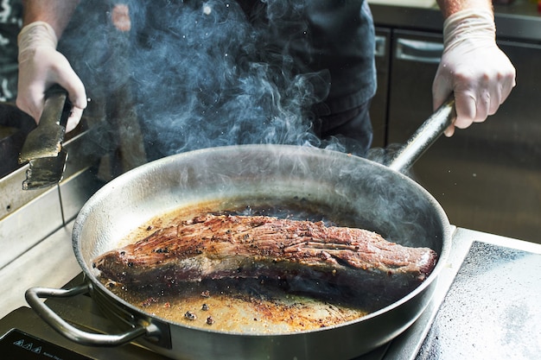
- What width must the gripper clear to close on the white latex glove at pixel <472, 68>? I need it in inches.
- It's about 4 inches across.
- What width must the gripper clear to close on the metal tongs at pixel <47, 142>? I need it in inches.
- It's about 2 inches across.
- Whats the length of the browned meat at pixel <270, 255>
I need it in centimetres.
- Around 34 centimetres long.
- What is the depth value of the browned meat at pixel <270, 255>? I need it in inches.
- The camera is 36 inches from the browned meat at pixel <270, 255>.
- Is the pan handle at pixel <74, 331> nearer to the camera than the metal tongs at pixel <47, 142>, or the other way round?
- The pan handle sits closer.
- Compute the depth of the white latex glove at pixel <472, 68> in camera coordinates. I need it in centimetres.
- 109 centimetres.
